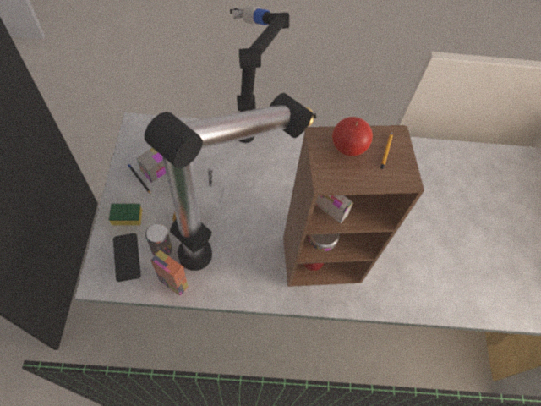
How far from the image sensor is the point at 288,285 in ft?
4.792

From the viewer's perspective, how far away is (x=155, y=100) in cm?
278.0

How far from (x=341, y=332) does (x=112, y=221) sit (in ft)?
3.941

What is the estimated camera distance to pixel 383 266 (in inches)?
60.05

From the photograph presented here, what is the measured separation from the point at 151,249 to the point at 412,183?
814 mm

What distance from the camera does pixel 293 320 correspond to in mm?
2193

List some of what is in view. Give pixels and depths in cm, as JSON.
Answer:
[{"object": "can", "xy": [158, 238], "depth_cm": 139.1}, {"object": "sponge", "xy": [125, 214], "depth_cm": 151.4}, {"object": "box", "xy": [170, 272], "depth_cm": 129.4}, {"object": "phone", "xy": [126, 257], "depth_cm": 147.7}]

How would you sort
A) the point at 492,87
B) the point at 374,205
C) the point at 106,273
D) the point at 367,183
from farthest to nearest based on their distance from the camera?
1. the point at 492,87
2. the point at 106,273
3. the point at 374,205
4. the point at 367,183

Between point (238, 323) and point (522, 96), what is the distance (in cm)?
148.7

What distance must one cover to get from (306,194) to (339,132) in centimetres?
16.8

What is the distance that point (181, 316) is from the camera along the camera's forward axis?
7.120ft

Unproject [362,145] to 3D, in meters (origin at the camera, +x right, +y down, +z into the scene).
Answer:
(0.188, -0.119, 0.971)

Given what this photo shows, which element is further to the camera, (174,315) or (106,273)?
(174,315)

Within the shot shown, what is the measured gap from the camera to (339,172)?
39.42 inches

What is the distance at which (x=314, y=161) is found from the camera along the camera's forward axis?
1.011 m

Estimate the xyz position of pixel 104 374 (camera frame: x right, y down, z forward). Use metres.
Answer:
(-0.401, 0.414, 1.142)

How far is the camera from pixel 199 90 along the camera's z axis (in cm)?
284.0

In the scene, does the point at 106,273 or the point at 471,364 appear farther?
the point at 471,364
